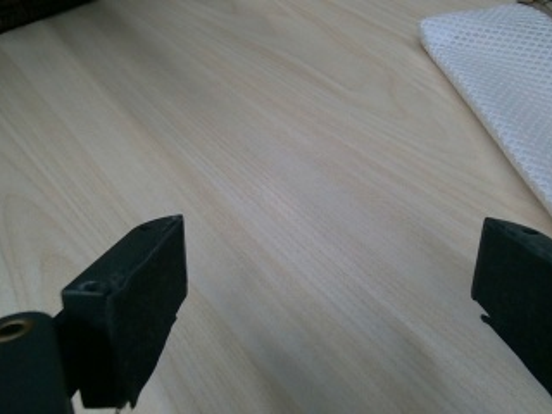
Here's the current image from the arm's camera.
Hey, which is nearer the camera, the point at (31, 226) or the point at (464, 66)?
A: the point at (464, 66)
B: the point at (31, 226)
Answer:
B
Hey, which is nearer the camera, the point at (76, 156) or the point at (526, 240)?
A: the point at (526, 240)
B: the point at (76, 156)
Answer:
A
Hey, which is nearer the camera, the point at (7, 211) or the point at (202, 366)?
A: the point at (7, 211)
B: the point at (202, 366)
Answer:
B
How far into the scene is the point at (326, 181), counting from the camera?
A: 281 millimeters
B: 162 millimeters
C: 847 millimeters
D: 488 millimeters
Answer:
B
